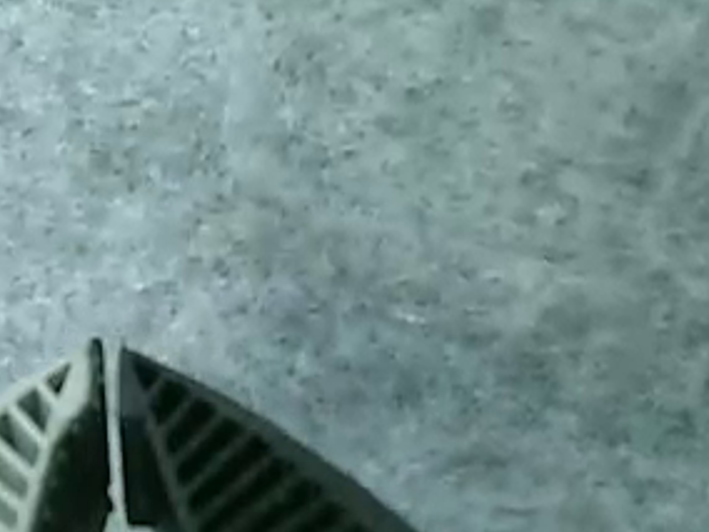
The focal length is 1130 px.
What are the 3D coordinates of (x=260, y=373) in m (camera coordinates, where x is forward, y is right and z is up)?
(0.149, -0.012, -0.014)

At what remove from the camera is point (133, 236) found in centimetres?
14.8

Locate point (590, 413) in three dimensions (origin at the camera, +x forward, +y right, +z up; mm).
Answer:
(151, 30, -19)

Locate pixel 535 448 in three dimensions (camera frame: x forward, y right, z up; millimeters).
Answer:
(151, 23, -23)

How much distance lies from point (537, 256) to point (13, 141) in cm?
7.1

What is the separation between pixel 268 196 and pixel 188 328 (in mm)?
21

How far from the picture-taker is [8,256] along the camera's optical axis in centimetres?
14.9

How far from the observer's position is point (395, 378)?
150mm

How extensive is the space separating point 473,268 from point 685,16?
1.59 inches

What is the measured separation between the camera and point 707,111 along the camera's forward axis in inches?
5.79

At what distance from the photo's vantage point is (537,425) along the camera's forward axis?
151 millimetres

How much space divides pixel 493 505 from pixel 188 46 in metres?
0.072

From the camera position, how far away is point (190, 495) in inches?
4.00

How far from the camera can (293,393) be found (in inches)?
5.88

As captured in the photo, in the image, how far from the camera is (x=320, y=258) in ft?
0.486

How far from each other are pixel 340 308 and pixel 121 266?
0.030 meters

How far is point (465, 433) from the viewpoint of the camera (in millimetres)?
150
